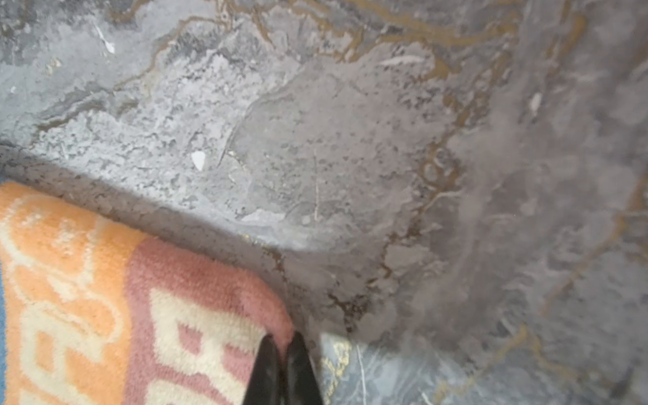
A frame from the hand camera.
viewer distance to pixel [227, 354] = 10.4 centimetres
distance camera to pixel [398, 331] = 10.5 centimetres
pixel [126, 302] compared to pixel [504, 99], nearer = Pixel [504, 99]
